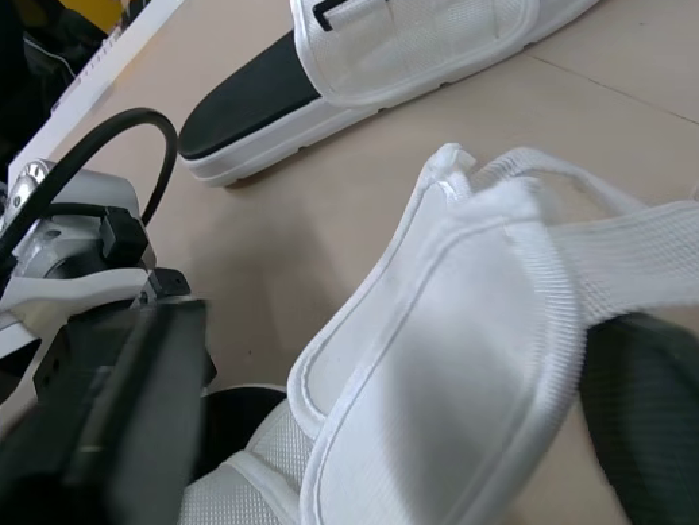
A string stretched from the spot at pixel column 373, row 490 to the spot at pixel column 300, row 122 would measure 19 cm.
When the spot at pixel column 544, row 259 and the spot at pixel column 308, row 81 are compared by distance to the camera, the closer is the spot at pixel column 544, row 259.
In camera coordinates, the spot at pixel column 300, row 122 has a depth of 26 cm.
